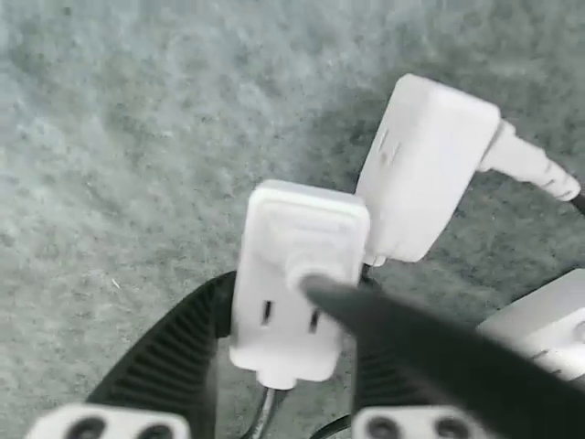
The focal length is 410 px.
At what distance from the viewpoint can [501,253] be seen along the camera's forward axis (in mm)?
151

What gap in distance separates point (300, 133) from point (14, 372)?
169 mm

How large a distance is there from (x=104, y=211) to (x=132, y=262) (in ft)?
0.072

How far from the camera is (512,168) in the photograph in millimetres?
114

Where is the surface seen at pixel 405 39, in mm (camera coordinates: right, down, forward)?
(30, -52, 120)

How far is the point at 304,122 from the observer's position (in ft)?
0.433

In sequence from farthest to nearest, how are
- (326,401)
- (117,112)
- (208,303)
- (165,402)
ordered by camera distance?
(326,401) → (117,112) → (208,303) → (165,402)

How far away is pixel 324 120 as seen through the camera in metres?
0.131

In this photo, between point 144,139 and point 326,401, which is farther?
point 326,401

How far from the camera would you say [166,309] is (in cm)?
16.6

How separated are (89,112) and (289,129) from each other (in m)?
0.064

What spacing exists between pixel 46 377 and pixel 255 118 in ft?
0.503

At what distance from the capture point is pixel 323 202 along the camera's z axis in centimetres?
9.9

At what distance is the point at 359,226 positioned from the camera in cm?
10.0

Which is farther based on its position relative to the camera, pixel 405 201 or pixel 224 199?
pixel 224 199

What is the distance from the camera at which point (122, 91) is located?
129 millimetres

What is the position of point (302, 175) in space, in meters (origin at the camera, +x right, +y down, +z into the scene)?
(0.000, -0.015, 0.140)

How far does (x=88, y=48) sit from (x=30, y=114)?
31 mm

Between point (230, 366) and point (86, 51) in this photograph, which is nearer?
point (86, 51)

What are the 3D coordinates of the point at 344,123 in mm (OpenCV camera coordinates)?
(14, -31, 132)

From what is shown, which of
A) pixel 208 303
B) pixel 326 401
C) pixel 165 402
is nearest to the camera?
pixel 165 402

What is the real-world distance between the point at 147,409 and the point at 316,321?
0.045m

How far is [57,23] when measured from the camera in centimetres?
12.1
